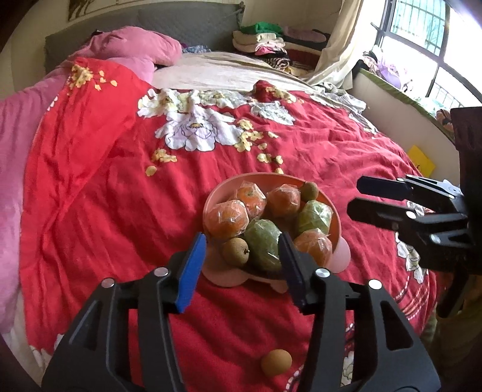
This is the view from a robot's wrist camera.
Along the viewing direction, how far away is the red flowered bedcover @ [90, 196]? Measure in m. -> ~0.183 m.
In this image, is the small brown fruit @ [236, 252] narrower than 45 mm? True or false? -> True.
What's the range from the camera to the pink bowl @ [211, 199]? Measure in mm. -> ~196 mm.
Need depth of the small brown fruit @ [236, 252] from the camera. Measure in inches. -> ~5.9 in.
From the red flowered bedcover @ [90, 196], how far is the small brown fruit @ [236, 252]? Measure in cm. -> ~19.9 cm.
